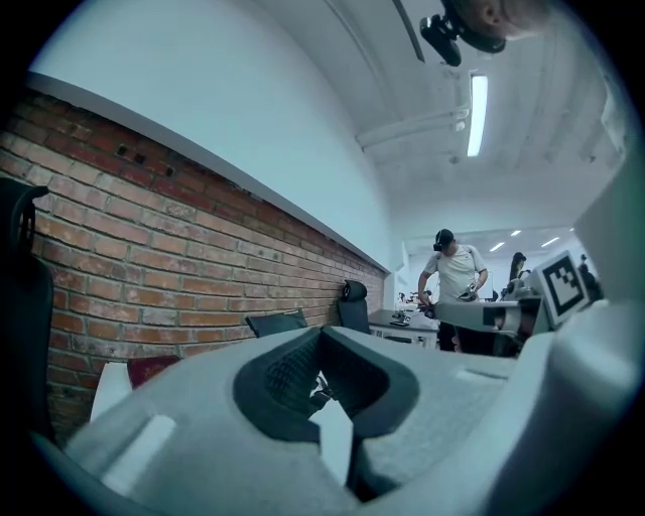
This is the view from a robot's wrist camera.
what's the real distance the spot at pixel column 419, row 143 to the spot at pixel column 405, row 288 368.0 cm.
Estimate depth: the spot at pixel column 188, row 260. 41.2 cm.
From the camera, how far is the spot at pixel column 241, row 293? 56.6 cm.
Can you tell how far the spot at pixel column 375, row 171 is from the camera? 211.6 cm.
As seen in the photo, which lies farther from the camera: the spot at pixel column 405, row 288 or the spot at pixel column 283, row 304? The spot at pixel column 405, row 288.
